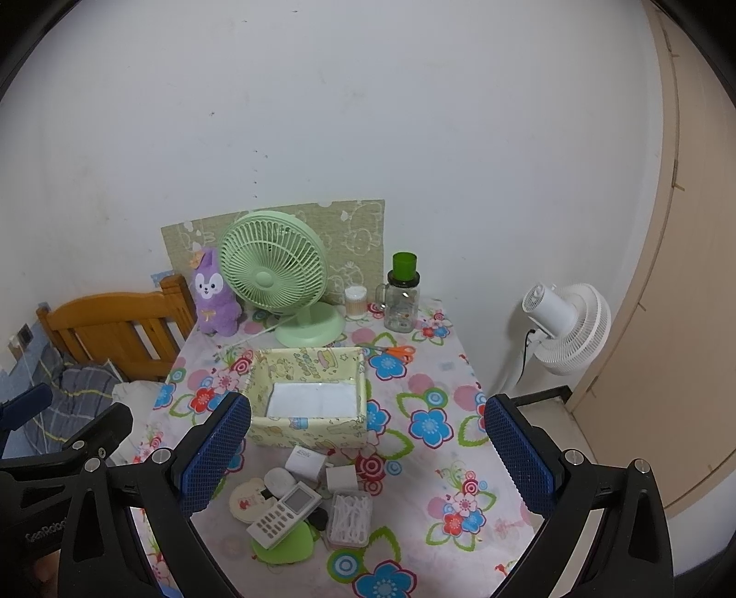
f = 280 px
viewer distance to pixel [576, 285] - 0.69 meters
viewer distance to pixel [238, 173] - 0.55 meters
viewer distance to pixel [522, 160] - 0.57 meters
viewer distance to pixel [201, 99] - 0.42 meters
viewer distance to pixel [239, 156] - 0.52 meters
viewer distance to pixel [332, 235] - 0.67 meters
